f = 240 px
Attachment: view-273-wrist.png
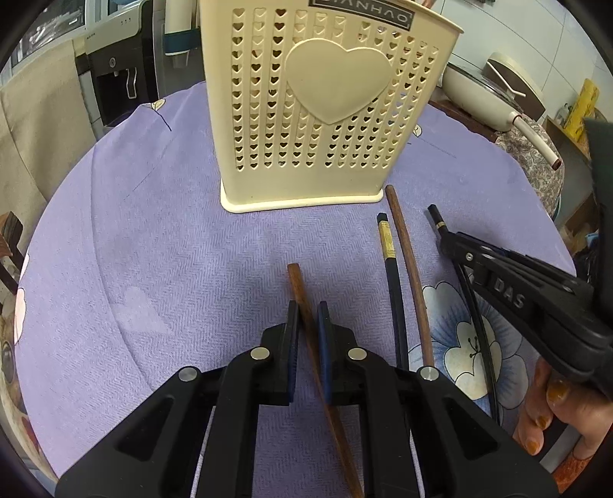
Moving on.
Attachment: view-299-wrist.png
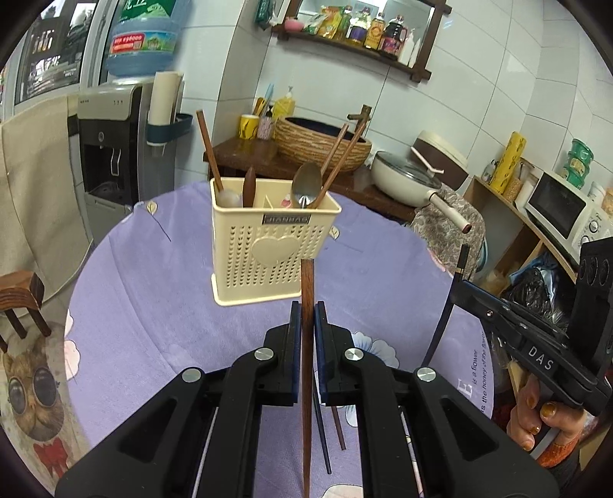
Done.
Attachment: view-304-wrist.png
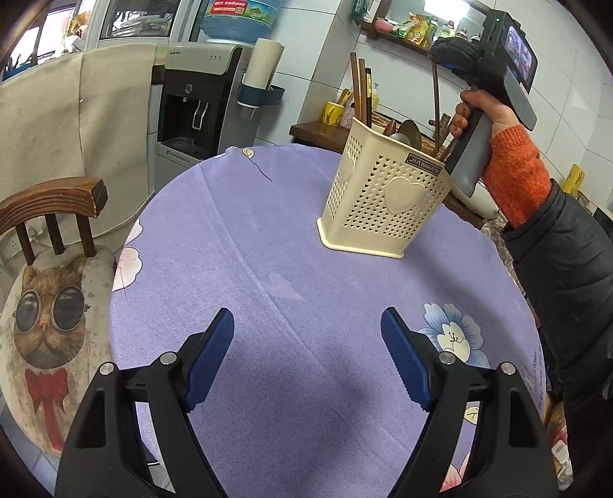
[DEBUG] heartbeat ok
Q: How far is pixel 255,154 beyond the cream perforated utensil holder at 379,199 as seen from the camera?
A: 18.3 cm
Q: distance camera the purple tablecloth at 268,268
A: 24.3 cm
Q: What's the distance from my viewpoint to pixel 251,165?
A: 40.2 cm
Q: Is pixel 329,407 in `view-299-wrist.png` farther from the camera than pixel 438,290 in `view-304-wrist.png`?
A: no
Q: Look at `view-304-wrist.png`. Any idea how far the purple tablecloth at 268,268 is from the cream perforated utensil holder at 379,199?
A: 14.5 cm
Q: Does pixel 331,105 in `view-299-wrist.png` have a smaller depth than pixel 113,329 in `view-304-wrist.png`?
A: no
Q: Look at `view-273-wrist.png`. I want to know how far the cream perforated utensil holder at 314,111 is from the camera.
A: 11.1 cm
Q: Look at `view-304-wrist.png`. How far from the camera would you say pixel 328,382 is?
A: 16.9 cm
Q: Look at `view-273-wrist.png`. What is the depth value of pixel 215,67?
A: 7.8 cm
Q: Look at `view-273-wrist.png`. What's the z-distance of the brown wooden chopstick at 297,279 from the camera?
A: 13.8 cm
